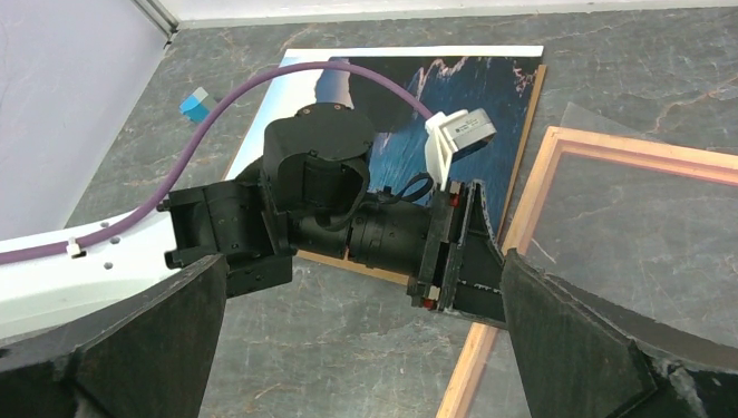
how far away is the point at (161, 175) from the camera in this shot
760 millimetres
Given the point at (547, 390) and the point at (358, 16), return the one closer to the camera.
the point at (547, 390)
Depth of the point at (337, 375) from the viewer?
508 millimetres
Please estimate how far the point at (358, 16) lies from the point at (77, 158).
570 millimetres
